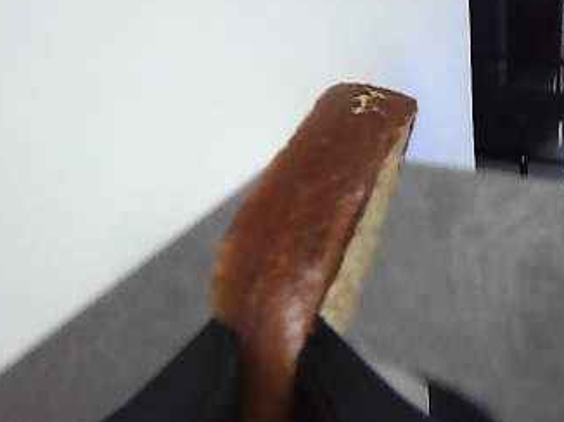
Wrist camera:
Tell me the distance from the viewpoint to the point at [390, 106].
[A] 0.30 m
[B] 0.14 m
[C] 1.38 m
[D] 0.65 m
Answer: [B] 0.14 m
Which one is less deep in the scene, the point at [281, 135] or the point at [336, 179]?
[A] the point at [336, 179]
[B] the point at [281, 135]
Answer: [A] the point at [336, 179]
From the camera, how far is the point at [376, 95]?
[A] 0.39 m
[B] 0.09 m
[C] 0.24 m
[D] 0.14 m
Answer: [D] 0.14 m
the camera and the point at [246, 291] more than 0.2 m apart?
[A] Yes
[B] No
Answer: [B] No
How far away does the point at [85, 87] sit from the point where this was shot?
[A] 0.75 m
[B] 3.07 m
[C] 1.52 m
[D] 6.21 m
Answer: [A] 0.75 m
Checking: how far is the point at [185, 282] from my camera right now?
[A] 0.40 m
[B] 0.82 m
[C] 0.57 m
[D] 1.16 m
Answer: [B] 0.82 m
